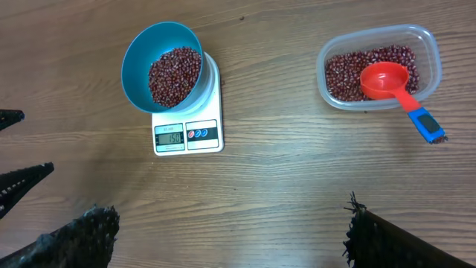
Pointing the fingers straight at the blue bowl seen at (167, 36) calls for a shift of 0.134 m to the left and 0.049 m up.
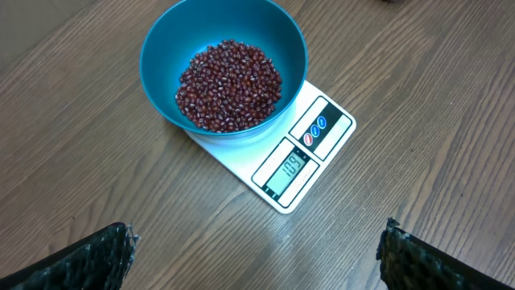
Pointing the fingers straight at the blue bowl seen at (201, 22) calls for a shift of 0.067 m to the left and 0.067 m up.
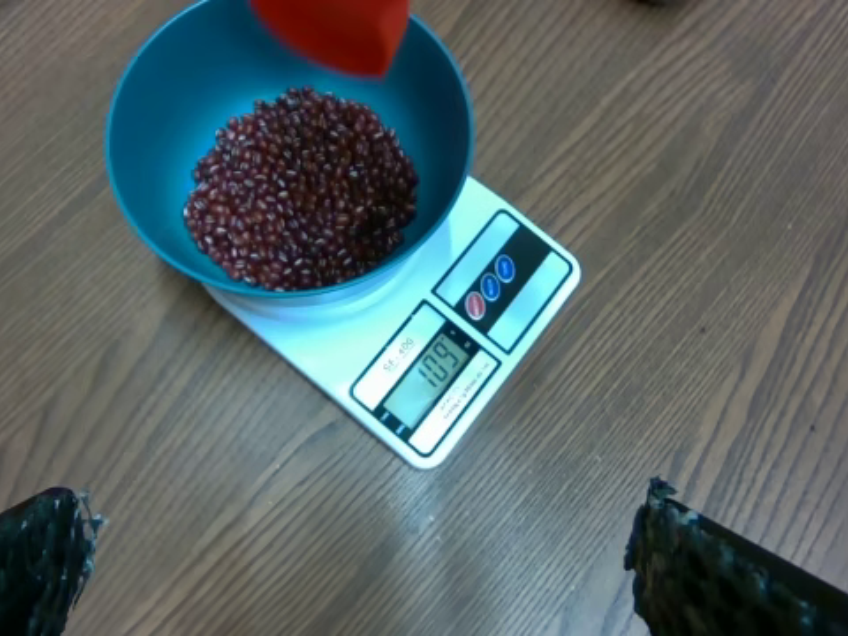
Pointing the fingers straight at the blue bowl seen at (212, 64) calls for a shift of 0.082 m to the left and 0.061 m up.
